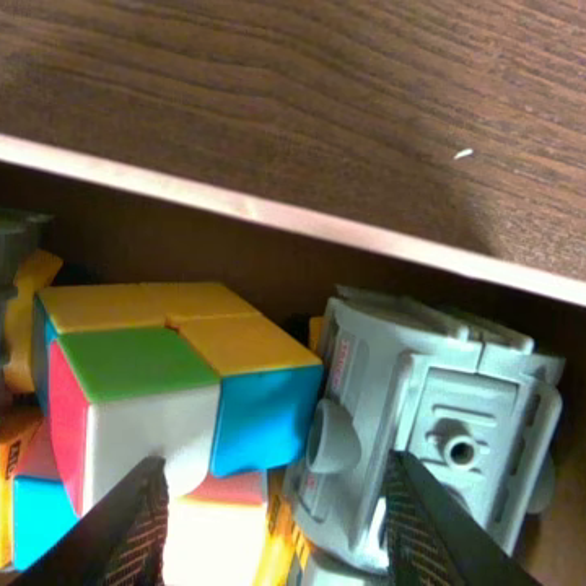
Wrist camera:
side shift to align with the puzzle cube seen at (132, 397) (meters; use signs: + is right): -0.027
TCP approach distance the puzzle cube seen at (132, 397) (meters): 0.019
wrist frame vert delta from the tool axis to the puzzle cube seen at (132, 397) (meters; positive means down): -0.005
